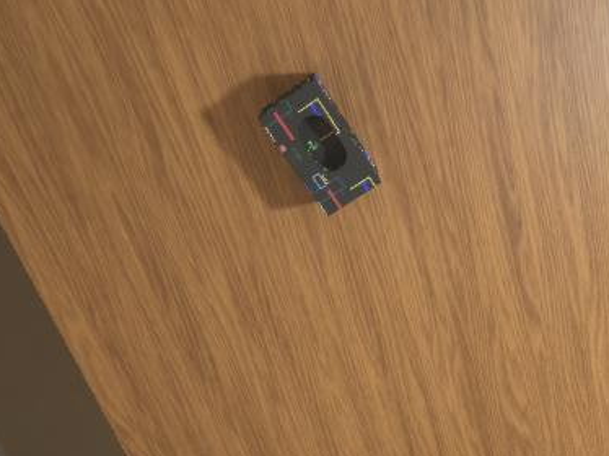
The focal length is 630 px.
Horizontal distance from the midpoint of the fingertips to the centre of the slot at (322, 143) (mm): 6
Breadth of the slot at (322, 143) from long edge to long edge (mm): 22
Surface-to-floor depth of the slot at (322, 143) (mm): 14
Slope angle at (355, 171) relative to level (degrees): 0
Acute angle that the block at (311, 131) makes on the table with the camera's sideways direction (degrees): 55
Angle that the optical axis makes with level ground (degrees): 70
